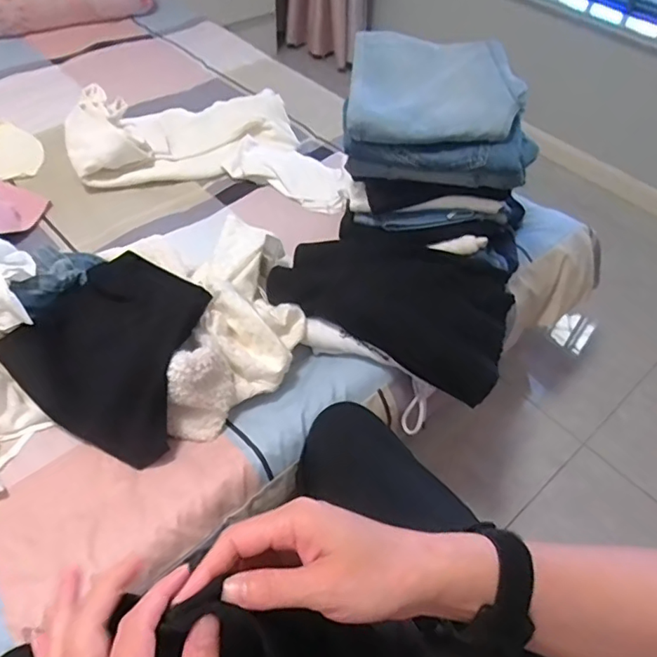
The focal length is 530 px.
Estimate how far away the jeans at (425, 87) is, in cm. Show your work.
Edges: (350, 84), (526, 100)
Physical span ≈ 28.3 cm
Span in pixels = √((526 - 350)² + (100 - 84)²) = 177 px
Depth = focal length × physical span / span in pixels = 530 × 28.3 / 177 = 84.7 cm
